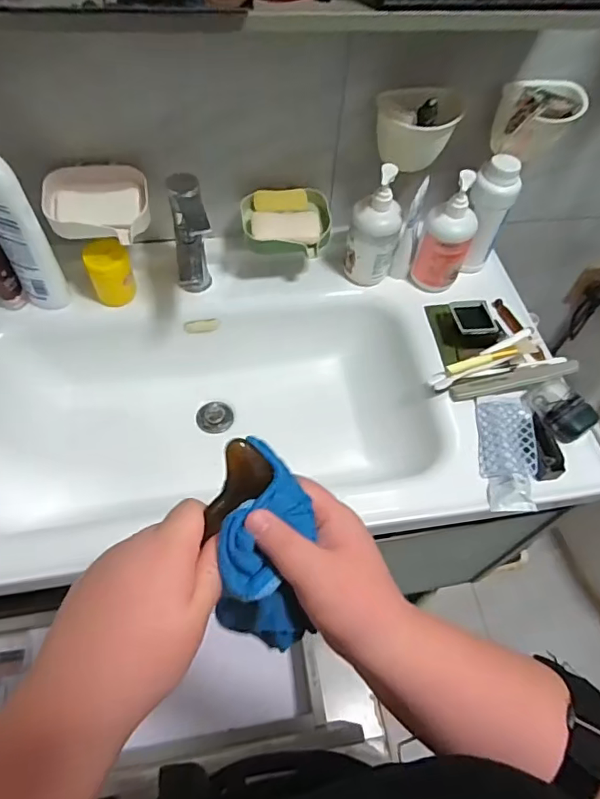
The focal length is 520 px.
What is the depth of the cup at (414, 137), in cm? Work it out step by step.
Opposite edges: (376, 116), (463, 116)
True size ≈ 11.6 cm
Apparent size = 463 - 376 = 87 px
Distance from the camera = focal length * true size / apparent size = 520 * 11.6 / 87 = 69.3 cm
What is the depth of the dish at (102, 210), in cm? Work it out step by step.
Opposite edges: (40, 204), (149, 204)
True size ≈ 14.3 cm
Apparent size = 149 - 40 = 109 px
Distance from the camera = focal length * true size / apparent size = 520 * 14.3 / 109 = 68.2 cm
